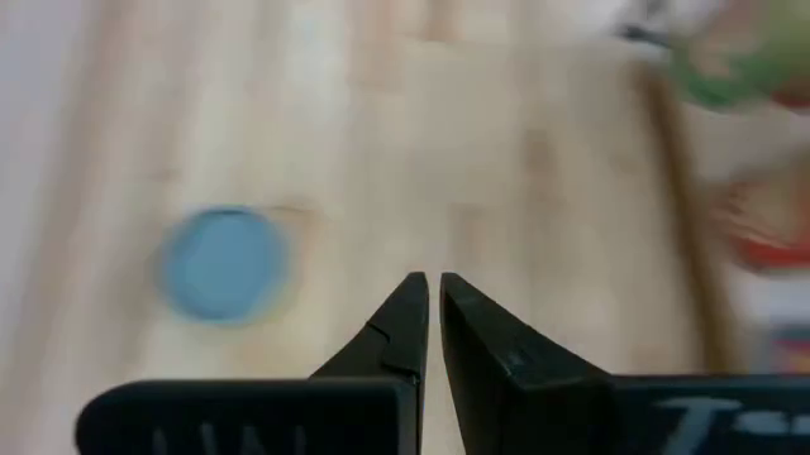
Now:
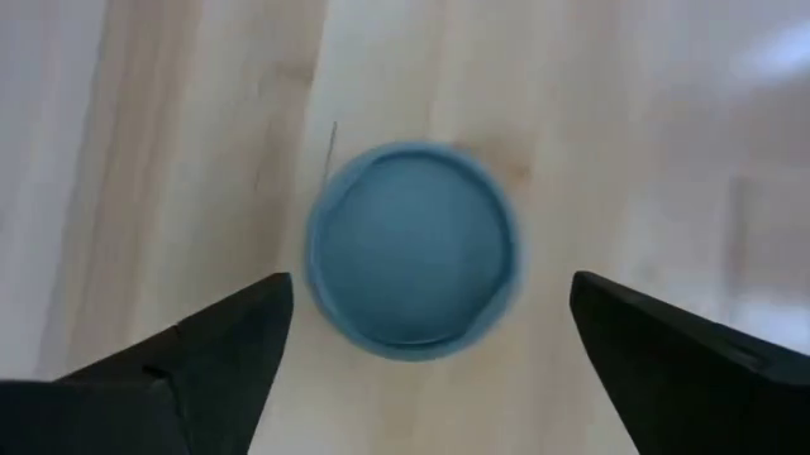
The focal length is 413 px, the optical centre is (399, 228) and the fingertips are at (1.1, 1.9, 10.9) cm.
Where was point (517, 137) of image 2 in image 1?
[304, 191]
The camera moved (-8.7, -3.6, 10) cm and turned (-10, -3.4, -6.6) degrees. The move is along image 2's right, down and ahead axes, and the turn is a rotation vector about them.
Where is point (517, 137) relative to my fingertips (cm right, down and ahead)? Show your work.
Match in image 1: (304, 191)
Lens distortion: small
With the camera's turn undone = (304, 191) rotated by (10, 3.4, 6.6) degrees = (336, 108)
Shift in x = 336 - 517 = -181 px
Pixels from centre = 336 - 399 = -63 px
Depth = (focal length * move right - pixels from centre * move ahead) / shift = (413 * (-8.7) - (-63) * 10) / (-181) = (-3593.1 - (-630)) / (-181) = -2963.1 / (-181) = 16.4 cm
Right of the camera = (x - centre x) * depth / focal length = (517 - 399) * 16.4 / 413 = 4.7 cm
Down from the camera = (y - centre y) * depth / focal length = (137 - 228) * 16.4 / 413 = -3.6 cm
Offset = (right, down, depth) - fingertips = (4.7, -3.6, 16.4) - (1.1, 1.9, 10.9) = (3.6, -5.5, 5.5) cm
Would the fingertips close on that exact spot? no
